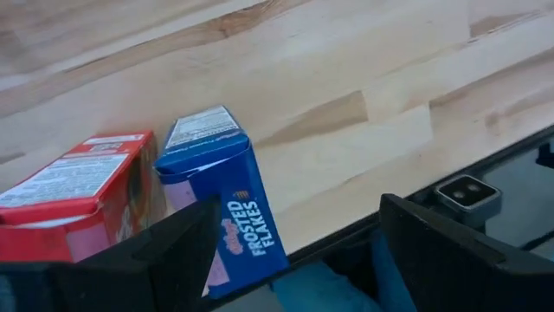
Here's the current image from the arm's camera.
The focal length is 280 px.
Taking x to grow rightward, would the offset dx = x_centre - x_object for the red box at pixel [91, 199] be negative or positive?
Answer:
positive
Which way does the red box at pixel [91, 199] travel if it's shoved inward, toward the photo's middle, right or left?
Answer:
right
